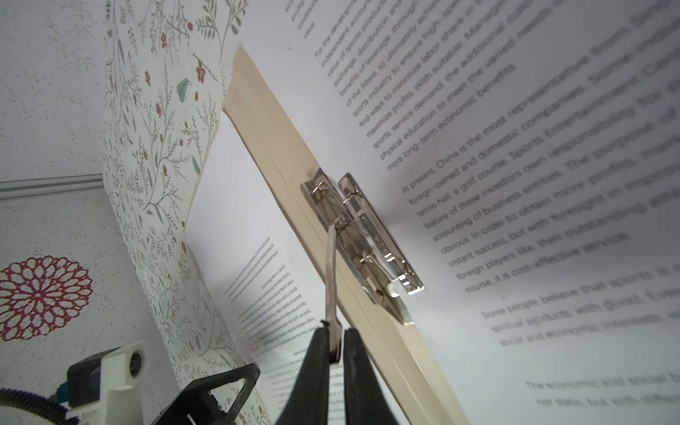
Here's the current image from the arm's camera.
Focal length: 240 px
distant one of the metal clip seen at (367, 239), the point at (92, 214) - The point at (92, 214).
